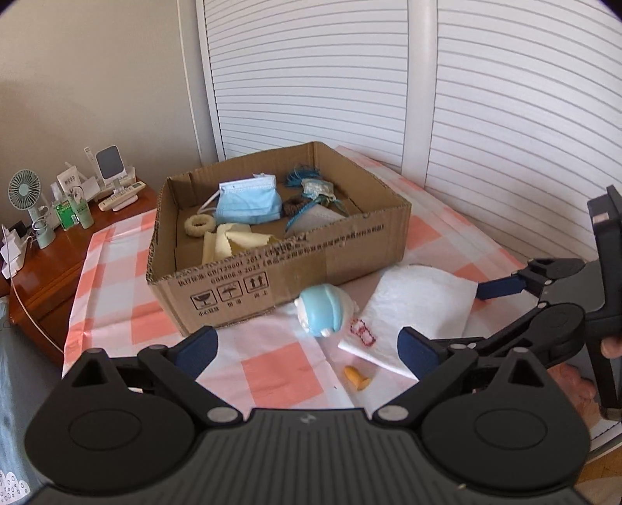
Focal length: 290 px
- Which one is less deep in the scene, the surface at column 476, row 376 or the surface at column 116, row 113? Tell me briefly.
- Going with the surface at column 476, row 376.
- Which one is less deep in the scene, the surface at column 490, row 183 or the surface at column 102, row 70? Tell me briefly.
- Going with the surface at column 490, row 183.
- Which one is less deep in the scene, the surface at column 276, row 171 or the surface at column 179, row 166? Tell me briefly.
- Going with the surface at column 276, row 171.
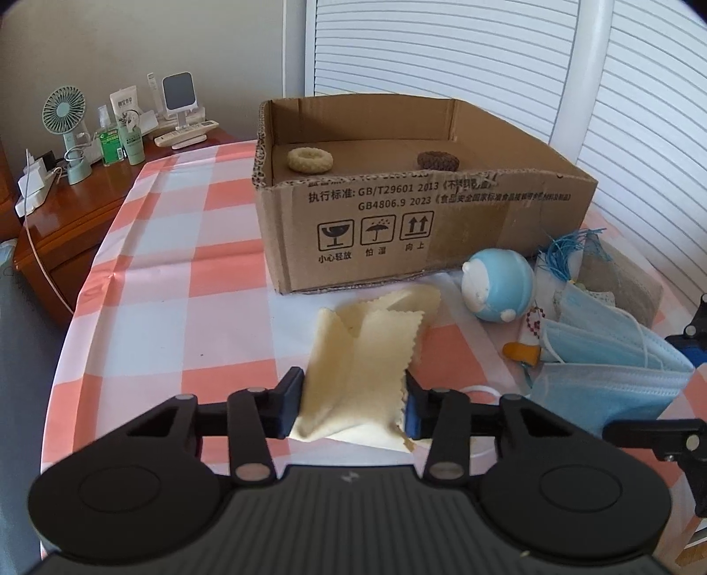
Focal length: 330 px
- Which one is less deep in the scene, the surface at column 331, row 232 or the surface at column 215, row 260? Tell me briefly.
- Going with the surface at column 331, row 232.
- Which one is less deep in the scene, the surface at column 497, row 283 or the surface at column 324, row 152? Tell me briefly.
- Going with the surface at column 497, row 283.
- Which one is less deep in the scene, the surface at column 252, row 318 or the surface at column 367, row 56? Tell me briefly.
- Going with the surface at column 252, row 318.
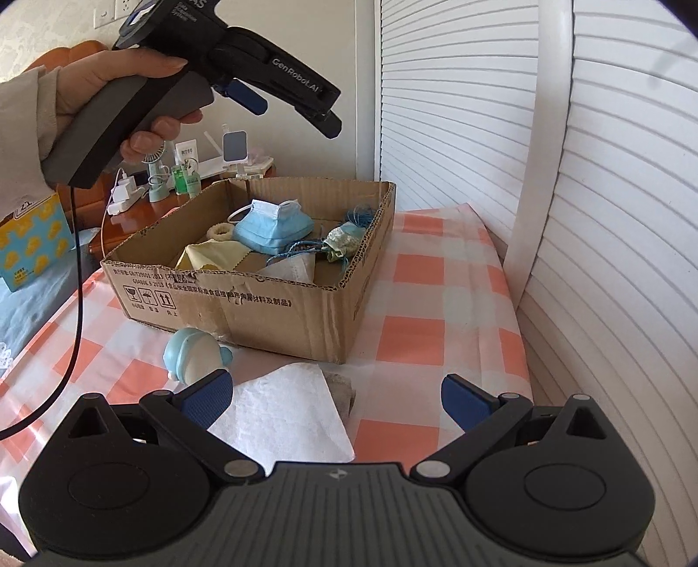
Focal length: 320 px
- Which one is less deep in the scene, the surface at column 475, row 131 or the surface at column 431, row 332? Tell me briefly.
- Going with the surface at column 431, row 332.
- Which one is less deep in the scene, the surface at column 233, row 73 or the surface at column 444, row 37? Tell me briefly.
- Going with the surface at column 233, row 73.
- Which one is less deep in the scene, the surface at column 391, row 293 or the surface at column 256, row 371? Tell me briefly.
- Going with the surface at column 256, row 371.
